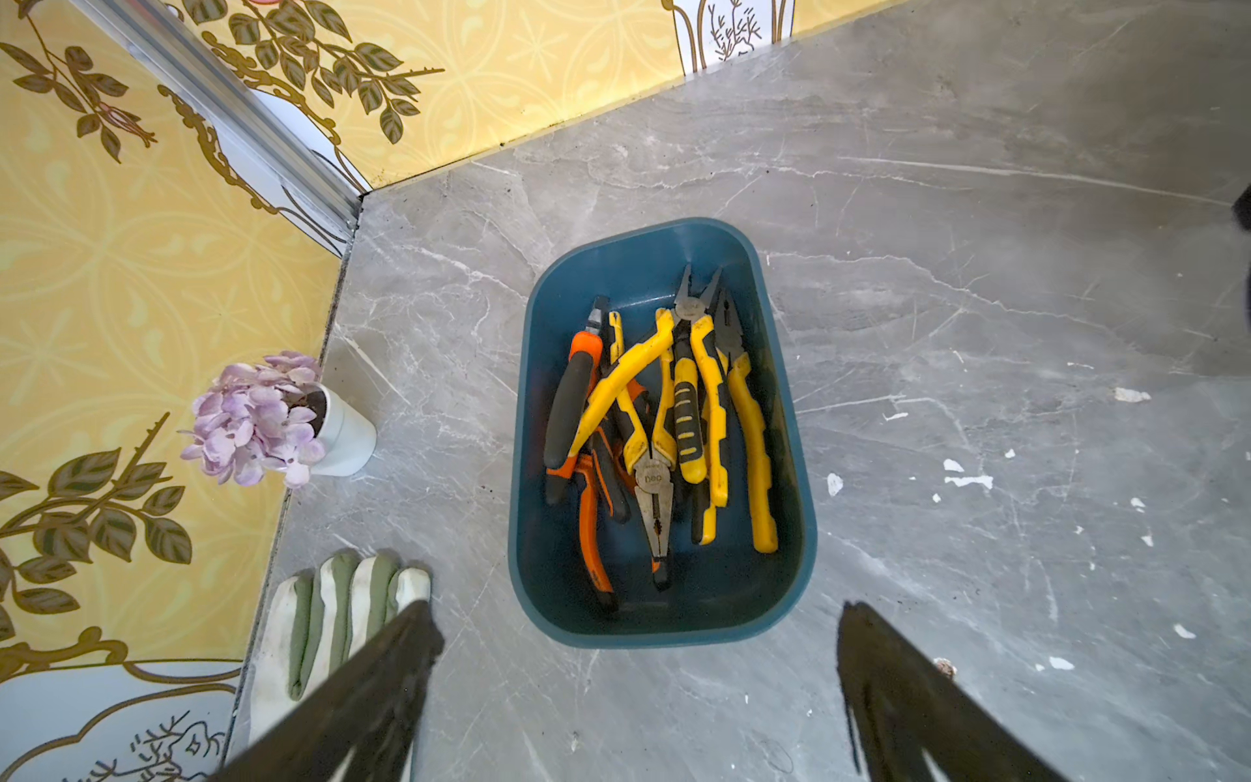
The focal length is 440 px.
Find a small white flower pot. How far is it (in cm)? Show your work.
Location: (349, 435)
Edges: (343, 401), (343, 476)
Span in the image = 476 - 401 = 75 px
Actual span ~ 6.1 cm
Depth = focal length * actual span / span in the image = 440 * 6.1 / 75 = 35.8 cm
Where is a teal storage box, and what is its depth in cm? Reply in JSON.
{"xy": [736, 590], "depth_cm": 26.0}
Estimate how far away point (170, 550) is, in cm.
36.2
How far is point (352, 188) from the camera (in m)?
0.581
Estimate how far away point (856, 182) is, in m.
0.358
